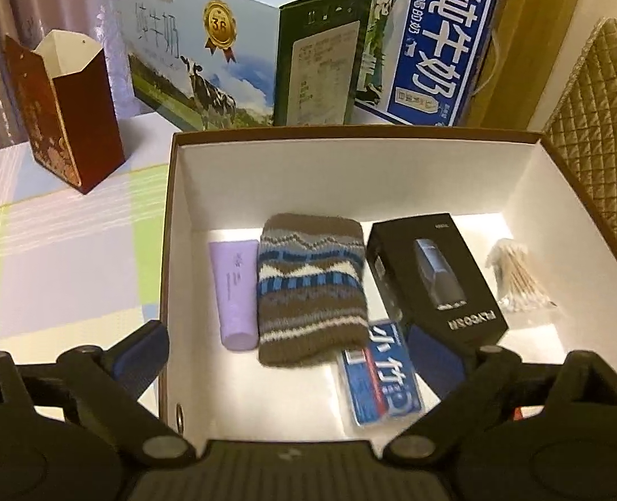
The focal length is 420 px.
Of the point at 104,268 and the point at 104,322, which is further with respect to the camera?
the point at 104,268

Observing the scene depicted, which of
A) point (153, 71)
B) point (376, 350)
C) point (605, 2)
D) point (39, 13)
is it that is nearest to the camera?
point (376, 350)

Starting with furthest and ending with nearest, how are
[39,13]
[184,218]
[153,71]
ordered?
[39,13] > [153,71] > [184,218]

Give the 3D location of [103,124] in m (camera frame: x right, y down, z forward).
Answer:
(-0.207, -0.126, 0.380)

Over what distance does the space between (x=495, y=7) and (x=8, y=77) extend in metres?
1.273

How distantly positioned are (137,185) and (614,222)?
0.842 metres

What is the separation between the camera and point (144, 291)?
347 mm

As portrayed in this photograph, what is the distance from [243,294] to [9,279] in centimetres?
23.3

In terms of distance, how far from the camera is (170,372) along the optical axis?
0.675 feet

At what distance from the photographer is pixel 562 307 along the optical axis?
0.349m

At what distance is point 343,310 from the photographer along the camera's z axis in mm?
306

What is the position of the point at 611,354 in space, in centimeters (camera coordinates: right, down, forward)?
(25.6, 9.2, 28.2)

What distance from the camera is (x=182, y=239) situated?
0.313 meters

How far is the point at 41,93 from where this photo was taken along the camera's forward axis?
308mm

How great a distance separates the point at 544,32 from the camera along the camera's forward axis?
684 millimetres

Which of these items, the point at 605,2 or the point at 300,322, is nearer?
the point at 300,322

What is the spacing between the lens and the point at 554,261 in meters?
0.360

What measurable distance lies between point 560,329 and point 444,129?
0.726 ft

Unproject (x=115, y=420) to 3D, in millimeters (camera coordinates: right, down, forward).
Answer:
(-35, 32, 67)

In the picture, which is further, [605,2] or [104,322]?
[605,2]

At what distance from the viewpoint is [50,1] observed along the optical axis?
2.896ft

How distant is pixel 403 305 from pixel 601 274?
0.586ft

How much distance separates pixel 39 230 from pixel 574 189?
0.517m
